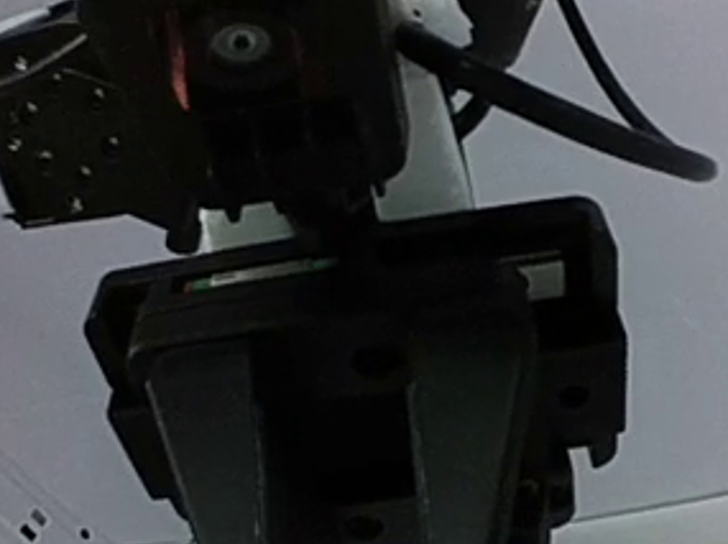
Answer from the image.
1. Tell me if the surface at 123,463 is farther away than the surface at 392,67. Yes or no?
Yes
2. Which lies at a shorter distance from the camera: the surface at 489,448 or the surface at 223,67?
The surface at 223,67 is closer.
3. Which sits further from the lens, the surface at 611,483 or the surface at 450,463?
The surface at 611,483 is more distant.
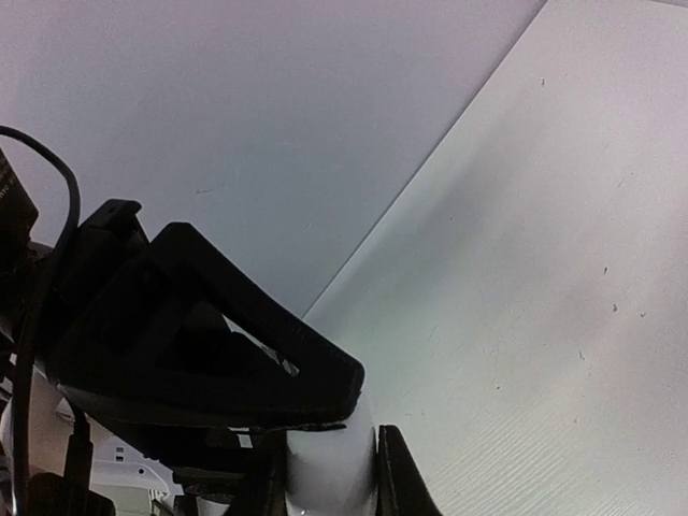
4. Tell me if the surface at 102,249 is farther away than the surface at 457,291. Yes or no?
No
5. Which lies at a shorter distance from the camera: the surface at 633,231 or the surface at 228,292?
The surface at 228,292 is closer.
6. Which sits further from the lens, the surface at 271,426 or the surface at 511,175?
The surface at 511,175 is more distant.
